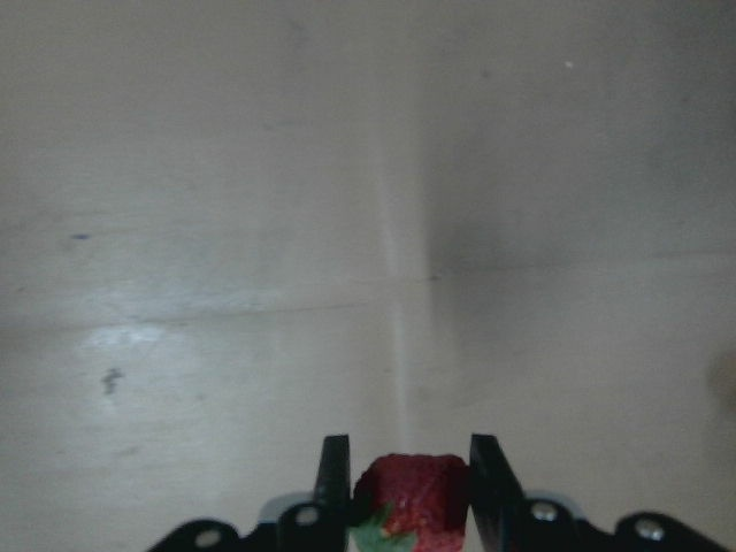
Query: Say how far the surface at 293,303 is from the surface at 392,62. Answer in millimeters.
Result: 103
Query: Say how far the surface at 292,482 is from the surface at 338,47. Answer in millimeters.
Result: 187
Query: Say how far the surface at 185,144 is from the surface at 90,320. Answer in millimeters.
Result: 85
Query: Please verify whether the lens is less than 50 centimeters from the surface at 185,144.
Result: yes
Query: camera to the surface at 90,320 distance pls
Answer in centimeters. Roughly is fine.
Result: 22
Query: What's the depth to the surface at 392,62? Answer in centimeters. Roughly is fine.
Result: 20
